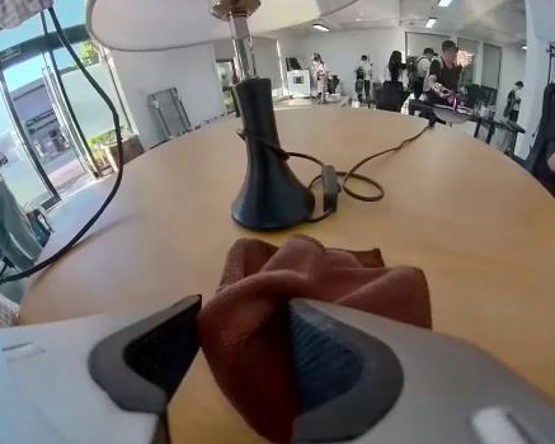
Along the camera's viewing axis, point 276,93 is 509cm out.
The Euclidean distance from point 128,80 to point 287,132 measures 361cm.
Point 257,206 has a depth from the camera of 19cm.
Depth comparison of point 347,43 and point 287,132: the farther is point 347,43.
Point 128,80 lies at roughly 209cm from the camera.
